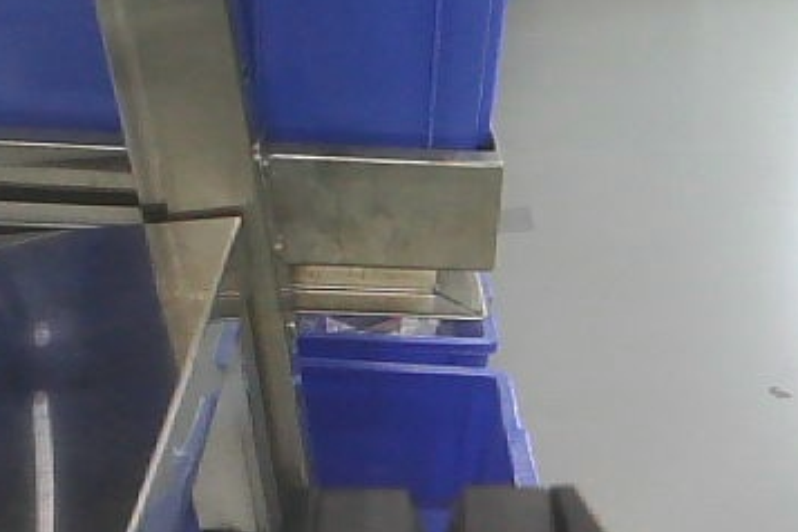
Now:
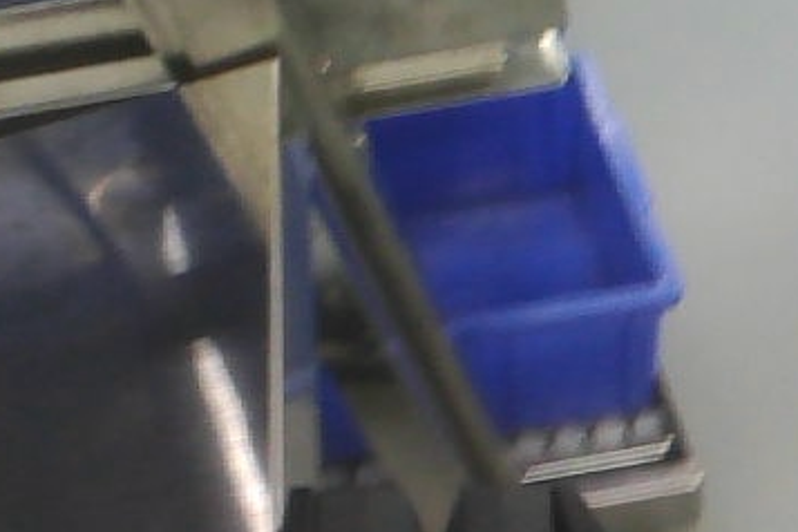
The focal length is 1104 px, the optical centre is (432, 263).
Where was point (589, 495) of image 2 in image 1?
out of view
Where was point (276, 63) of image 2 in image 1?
[238, 220]
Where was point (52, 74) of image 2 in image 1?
[37, 202]
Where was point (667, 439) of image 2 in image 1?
out of view
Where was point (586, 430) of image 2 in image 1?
out of view
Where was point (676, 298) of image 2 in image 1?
out of view
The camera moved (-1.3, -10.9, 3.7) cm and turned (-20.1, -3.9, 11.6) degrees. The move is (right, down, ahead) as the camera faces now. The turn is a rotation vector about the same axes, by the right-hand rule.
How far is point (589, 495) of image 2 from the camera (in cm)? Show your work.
Same point in image 1: out of view, so can't triangulate
Depth ≈ 104.3 cm
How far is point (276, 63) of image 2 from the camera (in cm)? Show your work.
Same point in image 1: (238, 220)
Lens distortion: small
Without the rotation = (238, 220) rotated by (20.1, 3.9, -11.6) degrees = (258, -149)
Disparity in y = -149 - 63 = -212 px
Pixels from centre = -149 - 263 = -412 px
Depth = (focal length · move down - pixels from centre · move ahead) / disparity = (1104 · (-10.9) - (-412) · 3.7) / (-212) = (-12033.6 - (-1524.4)) / (-212) = -10509.2 / (-212) = 49.6 cm
